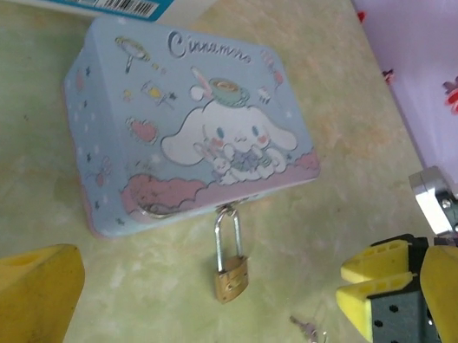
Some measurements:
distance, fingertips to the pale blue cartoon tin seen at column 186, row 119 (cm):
13
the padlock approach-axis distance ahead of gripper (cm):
10
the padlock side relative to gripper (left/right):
left
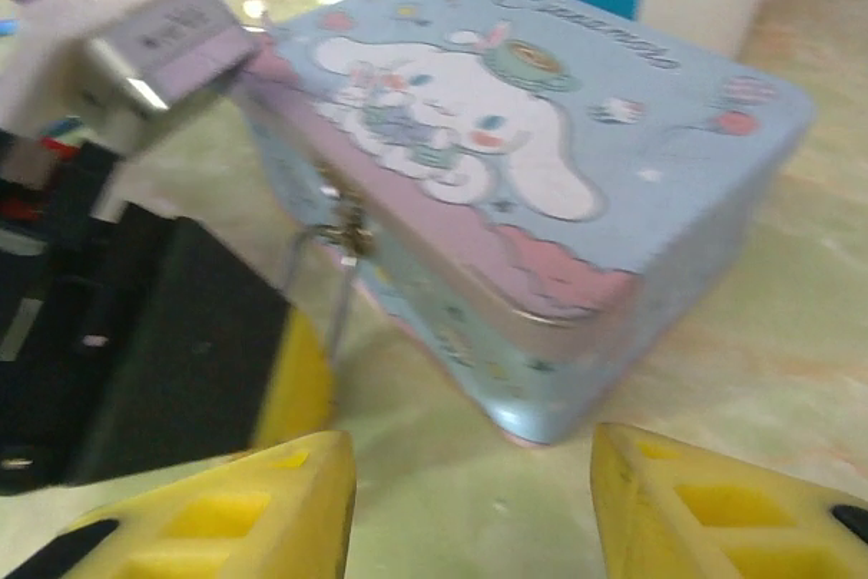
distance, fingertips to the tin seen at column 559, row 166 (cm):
9
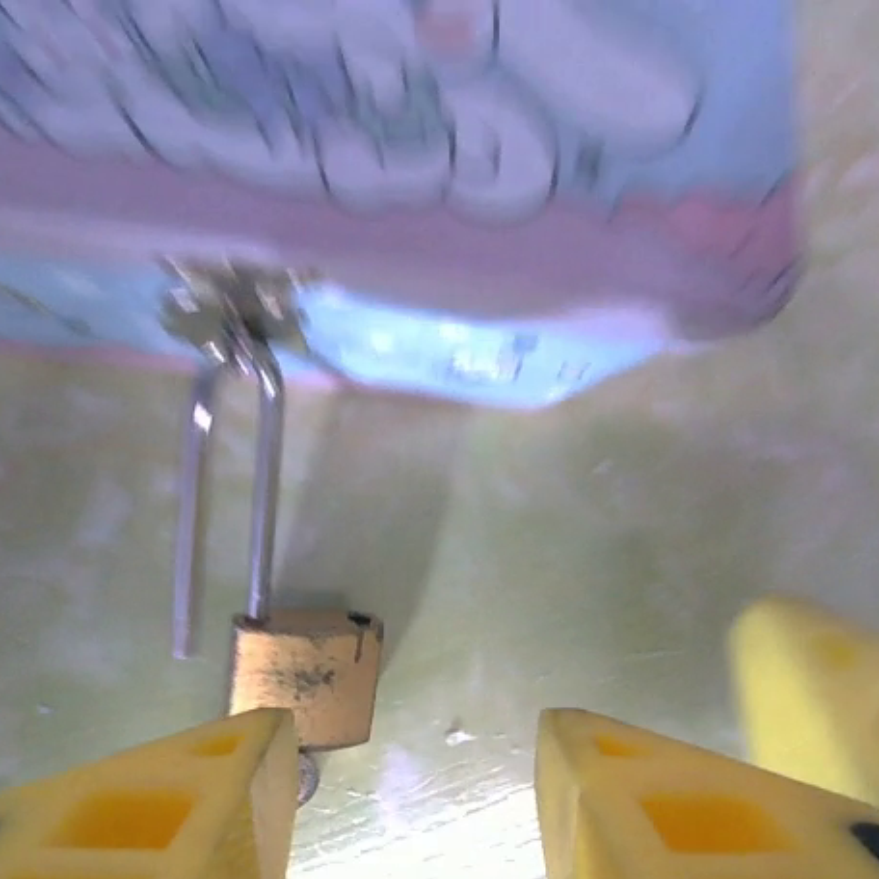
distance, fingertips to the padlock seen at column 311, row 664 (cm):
5
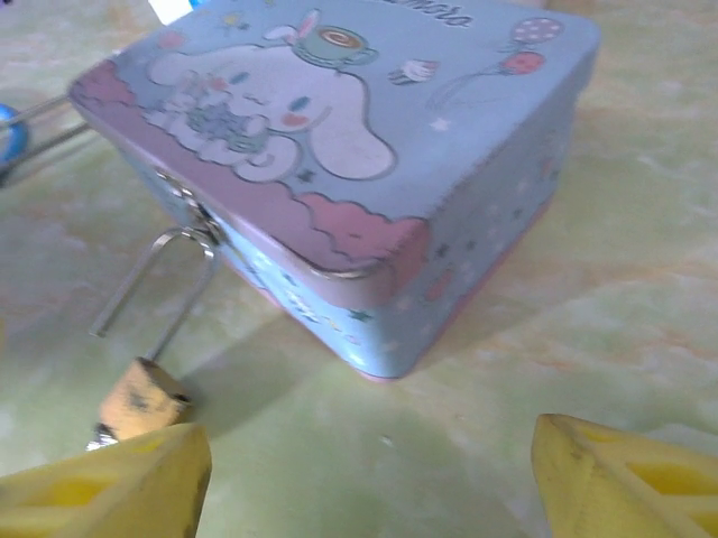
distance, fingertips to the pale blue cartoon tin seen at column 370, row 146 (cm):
8
